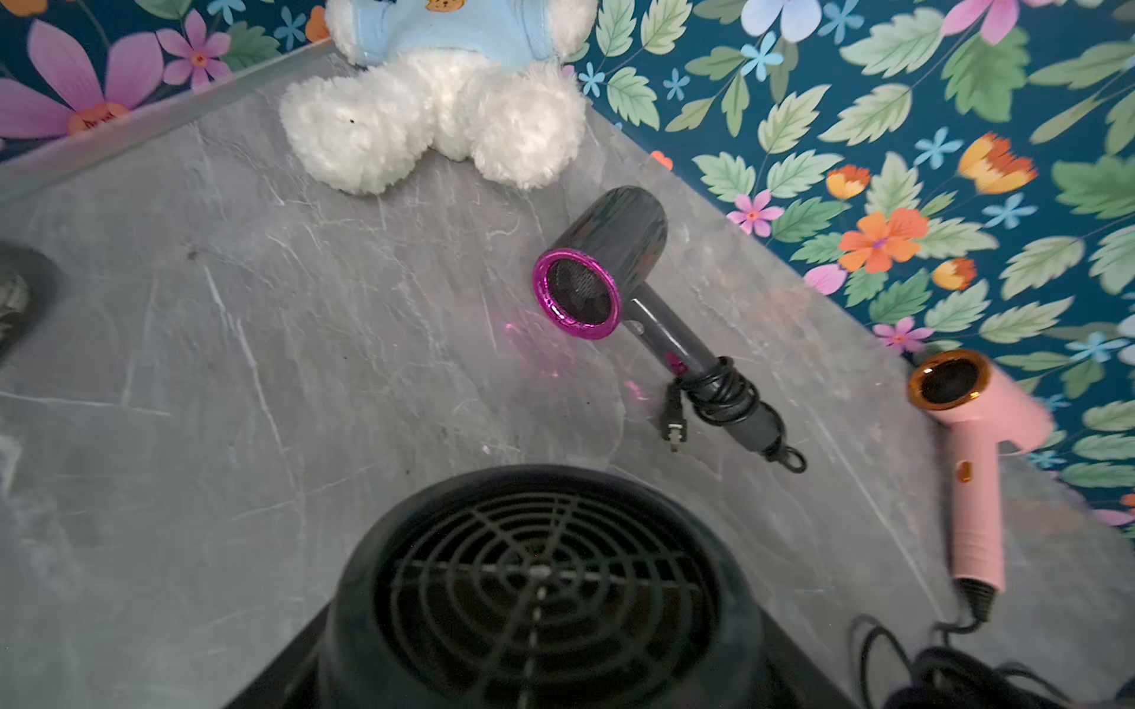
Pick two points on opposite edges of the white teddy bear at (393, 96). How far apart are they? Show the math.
Physical size: about 17.6 cm
Edges: (284, 96), (581, 96)
Size in pixels = 581 - 284 = 297 px
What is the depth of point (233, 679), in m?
0.181
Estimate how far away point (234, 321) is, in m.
0.239
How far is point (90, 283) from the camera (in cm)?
21.9
